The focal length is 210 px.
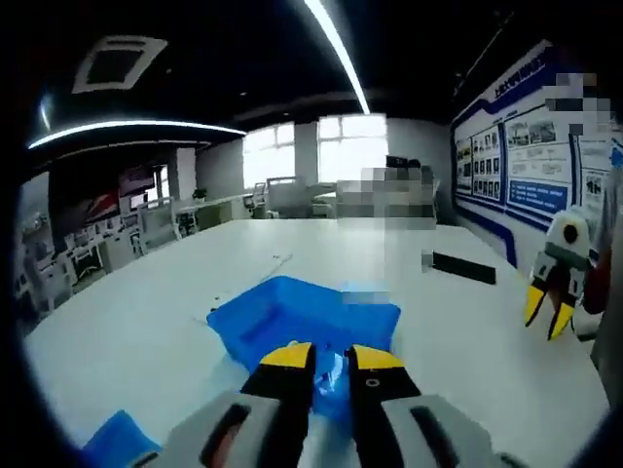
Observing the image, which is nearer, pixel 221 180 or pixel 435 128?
pixel 435 128

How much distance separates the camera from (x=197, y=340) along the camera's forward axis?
213mm

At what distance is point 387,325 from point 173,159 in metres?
6.583

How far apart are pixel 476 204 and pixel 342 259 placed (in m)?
3.451

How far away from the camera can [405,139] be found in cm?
388.3

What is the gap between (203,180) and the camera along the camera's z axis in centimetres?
510.7

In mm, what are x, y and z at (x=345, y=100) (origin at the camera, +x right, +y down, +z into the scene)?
(404, -3281, 3523)

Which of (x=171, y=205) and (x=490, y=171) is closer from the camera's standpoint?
(x=171, y=205)

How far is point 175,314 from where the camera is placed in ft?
0.854

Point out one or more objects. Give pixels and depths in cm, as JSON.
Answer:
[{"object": "open blue bin", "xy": [302, 315], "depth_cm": 26.3}]

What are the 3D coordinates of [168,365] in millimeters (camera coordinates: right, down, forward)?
(-190, 135, 164)

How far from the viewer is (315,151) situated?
443.2 centimetres

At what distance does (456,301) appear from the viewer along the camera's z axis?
0.273 metres

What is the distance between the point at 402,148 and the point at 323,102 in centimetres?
203.1

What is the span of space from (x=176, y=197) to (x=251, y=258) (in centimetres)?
599.9

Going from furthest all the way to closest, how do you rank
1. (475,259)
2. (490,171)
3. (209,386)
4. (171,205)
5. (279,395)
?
(490,171) → (171,205) → (475,259) → (209,386) → (279,395)

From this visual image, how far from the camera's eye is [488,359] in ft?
0.509

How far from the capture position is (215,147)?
187.02 inches
